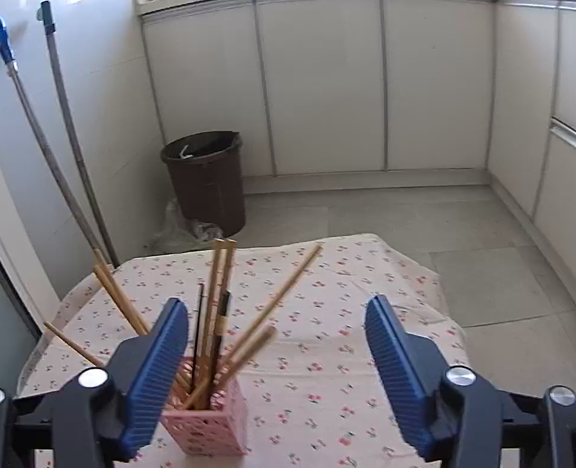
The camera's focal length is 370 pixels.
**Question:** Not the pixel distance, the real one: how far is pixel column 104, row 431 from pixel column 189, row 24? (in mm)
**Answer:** about 1259 mm

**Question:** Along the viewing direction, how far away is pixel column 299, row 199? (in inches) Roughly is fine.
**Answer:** about 53 in

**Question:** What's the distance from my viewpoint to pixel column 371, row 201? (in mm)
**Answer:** about 1297 mm

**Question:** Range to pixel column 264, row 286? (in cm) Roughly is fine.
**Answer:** about 57 cm

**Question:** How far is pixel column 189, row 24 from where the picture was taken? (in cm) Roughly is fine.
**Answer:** about 105 cm

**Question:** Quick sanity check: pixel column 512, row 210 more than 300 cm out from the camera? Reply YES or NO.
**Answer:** NO

